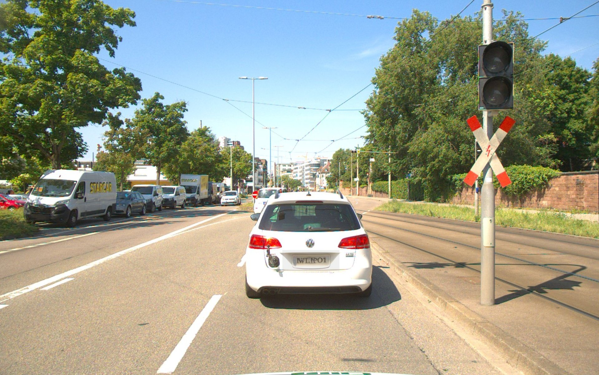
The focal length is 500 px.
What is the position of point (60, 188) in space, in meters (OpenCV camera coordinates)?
(-11.65, 0.17, 24.04)

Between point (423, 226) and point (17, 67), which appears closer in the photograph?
point (423, 226)

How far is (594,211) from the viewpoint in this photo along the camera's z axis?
80.3 feet

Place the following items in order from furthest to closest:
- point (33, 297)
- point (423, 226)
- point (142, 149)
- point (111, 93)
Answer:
point (142, 149)
point (111, 93)
point (423, 226)
point (33, 297)

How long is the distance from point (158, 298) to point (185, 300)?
1.51 feet

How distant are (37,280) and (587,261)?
401 inches

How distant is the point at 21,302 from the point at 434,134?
138ft

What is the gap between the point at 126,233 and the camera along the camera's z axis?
18765mm

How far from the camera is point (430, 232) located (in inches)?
682

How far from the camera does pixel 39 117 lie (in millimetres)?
29002

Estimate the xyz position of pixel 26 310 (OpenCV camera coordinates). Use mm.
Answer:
(-3539, 1529, 6409)

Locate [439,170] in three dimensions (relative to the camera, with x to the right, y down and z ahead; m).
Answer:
(12.30, -1.23, 45.74)

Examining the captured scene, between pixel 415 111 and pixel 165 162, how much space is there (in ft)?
78.5

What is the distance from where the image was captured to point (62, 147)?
27936 mm

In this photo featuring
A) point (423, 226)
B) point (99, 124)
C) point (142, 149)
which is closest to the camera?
point (423, 226)

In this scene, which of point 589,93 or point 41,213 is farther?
point 589,93

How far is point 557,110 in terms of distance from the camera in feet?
232

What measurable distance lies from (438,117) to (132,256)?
38916 millimetres

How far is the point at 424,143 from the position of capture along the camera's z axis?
4524cm

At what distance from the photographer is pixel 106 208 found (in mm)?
26173

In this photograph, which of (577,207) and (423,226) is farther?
(577,207)

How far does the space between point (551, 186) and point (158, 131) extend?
33636 millimetres

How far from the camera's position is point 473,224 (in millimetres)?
20819
